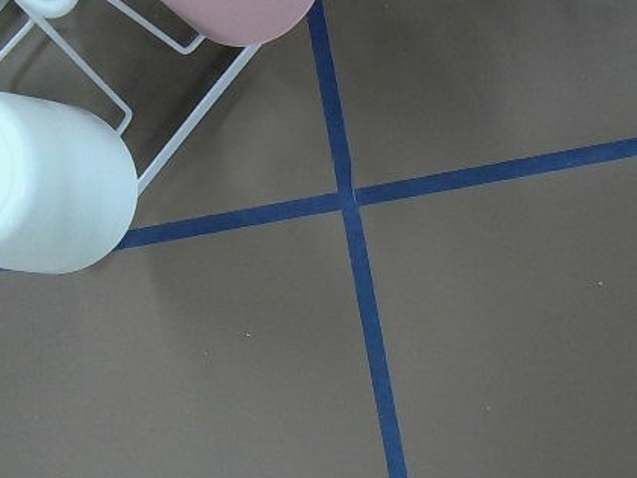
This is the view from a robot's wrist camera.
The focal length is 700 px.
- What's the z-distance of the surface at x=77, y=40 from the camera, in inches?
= 16
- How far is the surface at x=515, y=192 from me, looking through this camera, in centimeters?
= 38
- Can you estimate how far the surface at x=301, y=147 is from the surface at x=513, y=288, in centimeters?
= 14
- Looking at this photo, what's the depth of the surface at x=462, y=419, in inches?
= 15
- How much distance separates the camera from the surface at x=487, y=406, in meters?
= 0.38
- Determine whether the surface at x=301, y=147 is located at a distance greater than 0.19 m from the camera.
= yes
